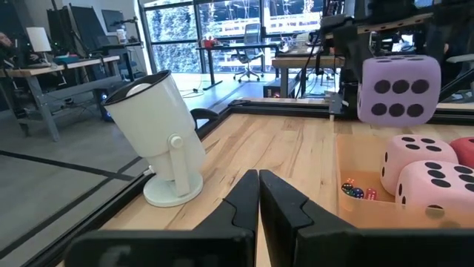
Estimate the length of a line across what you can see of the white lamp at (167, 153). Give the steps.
True size: about 20.9 cm
Edges: (135, 82), (188, 200)
Size in the image = sqrt((188 - 135)^2 + (200 - 82)^2) = 129 px
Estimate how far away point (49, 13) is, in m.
3.290
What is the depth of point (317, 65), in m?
1.740
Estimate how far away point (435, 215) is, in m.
0.253
